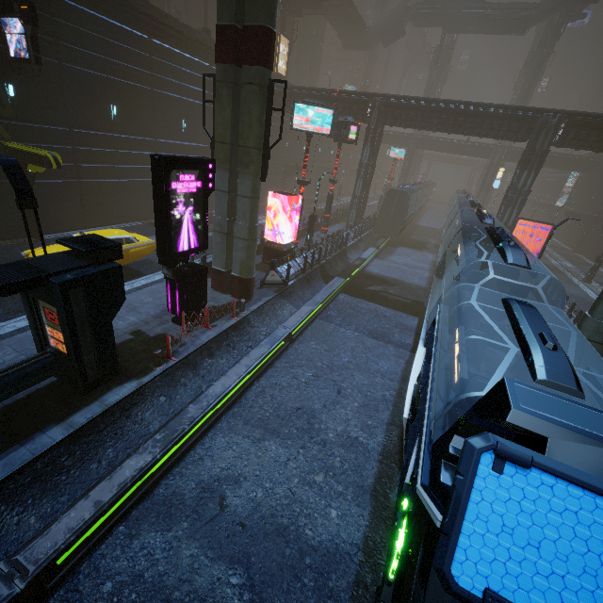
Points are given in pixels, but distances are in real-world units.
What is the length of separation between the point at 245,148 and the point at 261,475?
11.2 m

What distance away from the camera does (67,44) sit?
1631 centimetres

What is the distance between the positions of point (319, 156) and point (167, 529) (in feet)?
175

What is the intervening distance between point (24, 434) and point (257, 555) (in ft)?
19.7

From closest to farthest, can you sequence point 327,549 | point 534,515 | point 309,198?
point 534,515 < point 327,549 < point 309,198

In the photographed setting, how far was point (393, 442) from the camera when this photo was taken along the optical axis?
9711 millimetres

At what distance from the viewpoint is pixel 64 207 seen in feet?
61.7

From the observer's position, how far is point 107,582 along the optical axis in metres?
5.79

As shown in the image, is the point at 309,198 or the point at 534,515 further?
the point at 309,198

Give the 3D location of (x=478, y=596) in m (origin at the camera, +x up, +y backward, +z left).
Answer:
(-2.40, -2.45, -1.44)

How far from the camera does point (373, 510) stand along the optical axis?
773cm

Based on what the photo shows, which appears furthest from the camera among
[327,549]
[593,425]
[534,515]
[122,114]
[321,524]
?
[122,114]

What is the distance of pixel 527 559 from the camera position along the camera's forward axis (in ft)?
8.07

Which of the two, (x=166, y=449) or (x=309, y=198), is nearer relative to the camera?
(x=166, y=449)

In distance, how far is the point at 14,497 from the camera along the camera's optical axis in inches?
245

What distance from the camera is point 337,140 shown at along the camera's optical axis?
2475cm

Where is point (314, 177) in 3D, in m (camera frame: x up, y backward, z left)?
(20.88, -50.81, -2.14)

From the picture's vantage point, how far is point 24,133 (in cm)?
1588

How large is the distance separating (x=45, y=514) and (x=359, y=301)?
52.9 feet

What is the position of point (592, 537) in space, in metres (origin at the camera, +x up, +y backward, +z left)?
(-1.88, -2.41, -2.32)

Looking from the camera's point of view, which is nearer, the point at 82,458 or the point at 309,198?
the point at 82,458

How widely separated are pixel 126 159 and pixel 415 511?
25.5 meters

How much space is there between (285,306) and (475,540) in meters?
13.8
